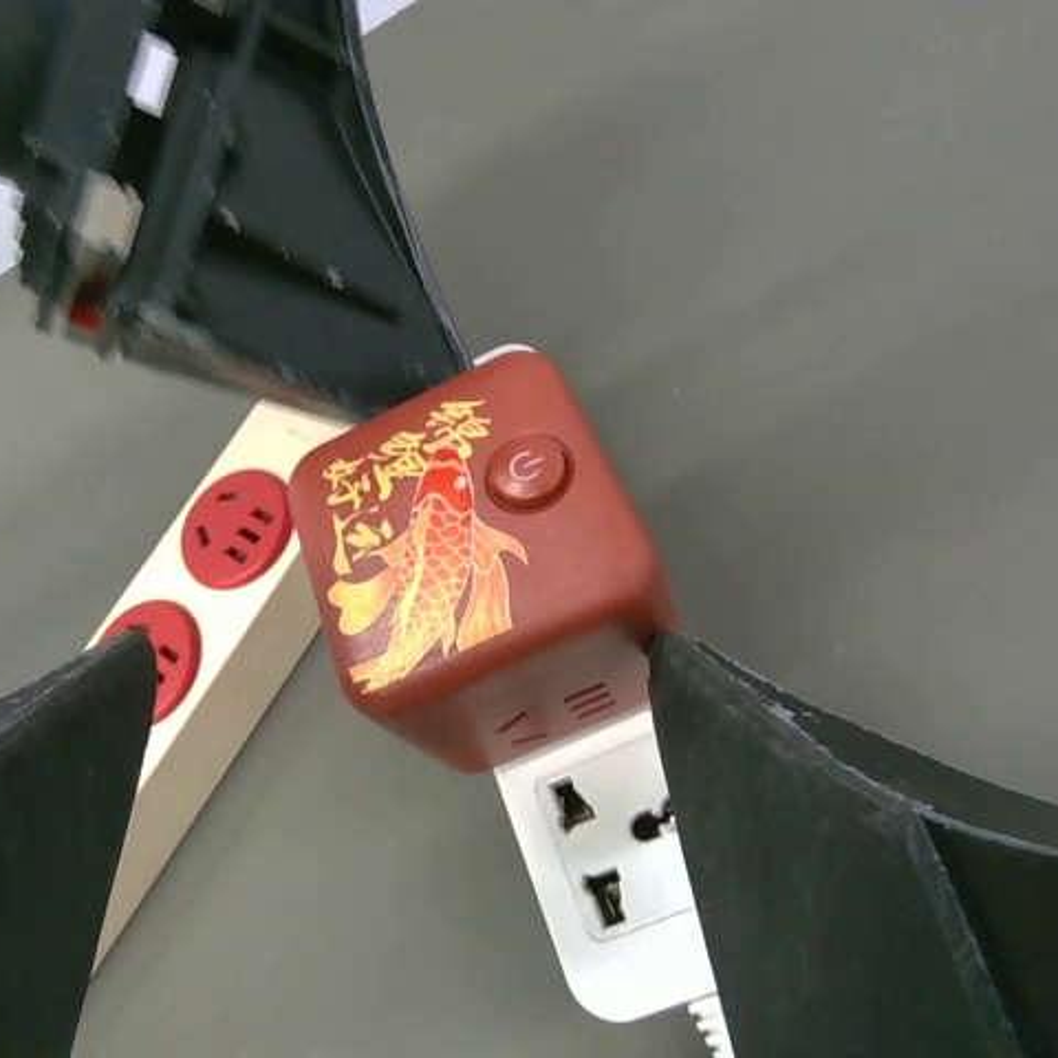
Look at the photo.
<question>If the camera moved only as far as the red plug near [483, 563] is away, would it still fall short of the white power strip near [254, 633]?</question>
<answer>yes</answer>
<question>If this image were rotated a full 360 degrees, on which side of the white power strip would the red plug be, right or left?</question>
<answer>right</answer>
<question>Judging sizes from this photo as if everything were the same distance away, would you underestimate or overestimate the size of the red plug relative to the white power strip?</question>
<answer>overestimate</answer>
